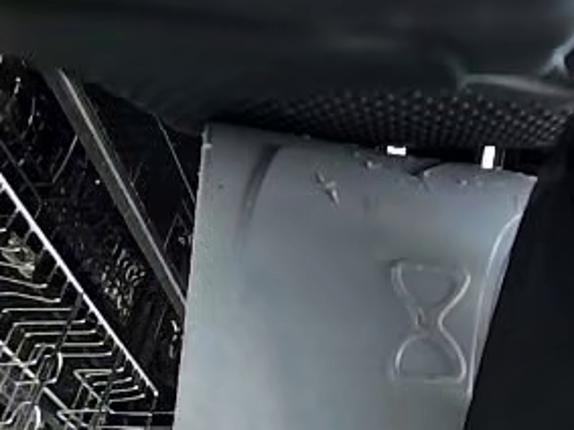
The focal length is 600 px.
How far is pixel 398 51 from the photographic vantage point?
5.1 cm

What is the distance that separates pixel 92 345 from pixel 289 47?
0.66 meters

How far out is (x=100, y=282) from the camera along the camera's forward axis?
0.59m

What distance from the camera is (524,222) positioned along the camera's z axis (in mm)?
62

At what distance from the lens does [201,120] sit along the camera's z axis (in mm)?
89

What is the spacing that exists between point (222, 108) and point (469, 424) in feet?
0.16

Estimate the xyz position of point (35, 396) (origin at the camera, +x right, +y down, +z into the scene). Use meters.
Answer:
(-0.274, 0.203, 0.709)

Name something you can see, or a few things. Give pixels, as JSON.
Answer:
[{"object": "cup", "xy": [315, 394]}]

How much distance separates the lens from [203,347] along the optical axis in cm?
8.8

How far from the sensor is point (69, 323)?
0.64 meters

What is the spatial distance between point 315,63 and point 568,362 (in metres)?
0.03

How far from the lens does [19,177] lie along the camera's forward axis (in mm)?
507

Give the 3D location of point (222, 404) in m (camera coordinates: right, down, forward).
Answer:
(-0.009, 0.027, 0.086)

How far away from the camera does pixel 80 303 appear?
0.61 m
